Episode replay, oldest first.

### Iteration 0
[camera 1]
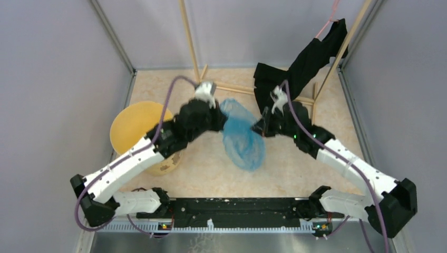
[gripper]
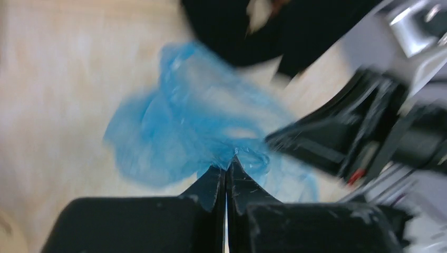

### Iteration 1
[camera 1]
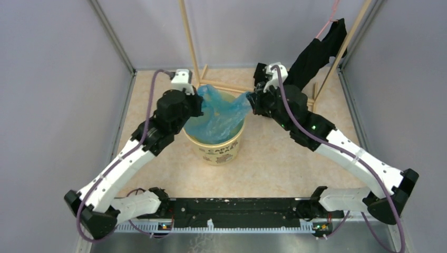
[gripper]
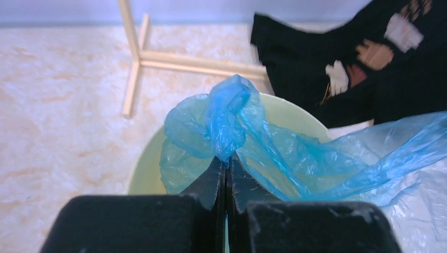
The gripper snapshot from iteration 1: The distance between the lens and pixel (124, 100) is 47.5cm.
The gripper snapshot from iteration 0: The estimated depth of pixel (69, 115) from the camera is 37.0cm.
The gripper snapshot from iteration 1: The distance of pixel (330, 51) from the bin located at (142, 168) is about 59.3cm.
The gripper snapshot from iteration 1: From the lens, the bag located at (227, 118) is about 15.0cm away.
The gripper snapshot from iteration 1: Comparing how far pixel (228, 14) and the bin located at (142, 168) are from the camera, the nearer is the bin located at (142, 168).
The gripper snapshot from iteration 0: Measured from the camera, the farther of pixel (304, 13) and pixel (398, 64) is pixel (304, 13).
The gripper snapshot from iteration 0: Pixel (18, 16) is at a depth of 37.4cm.
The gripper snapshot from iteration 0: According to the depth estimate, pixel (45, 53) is 37.7cm from the camera.
